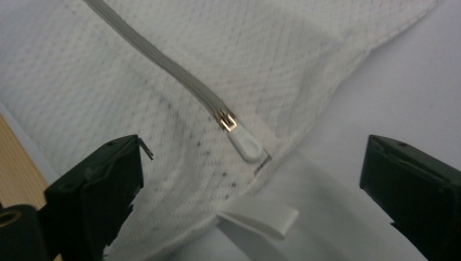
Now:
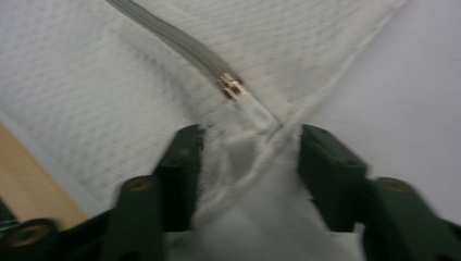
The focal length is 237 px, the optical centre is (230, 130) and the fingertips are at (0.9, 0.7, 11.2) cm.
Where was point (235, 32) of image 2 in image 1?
[232, 76]
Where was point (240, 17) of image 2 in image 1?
[237, 64]
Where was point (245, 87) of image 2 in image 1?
[237, 121]
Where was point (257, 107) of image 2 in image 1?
[248, 138]
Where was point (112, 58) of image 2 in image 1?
[118, 83]
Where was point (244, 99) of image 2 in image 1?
[236, 130]
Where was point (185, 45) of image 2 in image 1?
[187, 81]
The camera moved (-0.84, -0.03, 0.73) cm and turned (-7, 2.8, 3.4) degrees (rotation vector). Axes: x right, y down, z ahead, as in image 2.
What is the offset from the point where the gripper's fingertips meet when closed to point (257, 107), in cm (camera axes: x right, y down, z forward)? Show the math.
In image 1: (248, 138)
Lens distortion: small
Without the rotation = (248, 138) rotated by (7, -2.8, -3.4) degrees = (236, 108)
Parallax in x = 236 - 257 = -21 px
Pixels from centre = 236 - 230 = 6 px
Depth = (focal length * move right - pixels from centre * move ahead) / parallax = (237 * (-0.84) - 6 * 0.73) / (-21) = (-199.08 - 4.38) / (-21) = -203.46 / (-21) = 9.7 cm
Right of the camera = (x - centre x) * depth / focal length = (257 - 230) * 9.7 / 237 = 1.1 cm
Down from the camera = (y - centre y) * depth / focal length = (107 - 130) * 9.7 / 237 = -0.9 cm
From the fingertips = (right, down, depth) - fingertips = (1.1, -0.9, 9.7) - (0.9, 0.7, 11.2) = (0.2, -1.6, -1.5) cm
Is that point where the fingertips would close? no
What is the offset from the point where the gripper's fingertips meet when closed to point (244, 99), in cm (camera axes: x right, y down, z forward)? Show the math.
In image 1: (236, 130)
Lens distortion: small
Without the rotation = (236, 130) rotated by (7, -2.8, -3.4) degrees = (224, 101)
Parallax in x = 224 - 244 = -20 px
Pixels from centre = 224 - 230 = -6 px
Depth = (focal length * move right - pixels from centre * move ahead) / parallax = (237 * (-0.84) - (-6) * 0.73) / (-20) = (-199.08 - (-4.38)) / (-20) = -194.7 / (-20) = 9.7 cm
Right of the camera = (x - centre x) * depth / focal length = (244 - 230) * 9.7 / 237 = 0.6 cm
Down from the camera = (y - centre y) * depth / focal length = (99 - 130) * 9.7 / 237 = -1.3 cm
From the fingertips = (right, down, depth) - fingertips = (0.6, -1.3, 9.7) - (0.9, 0.7, 11.2) = (-0.3, -2.0, -1.5) cm
Is that point where the fingertips would close? no
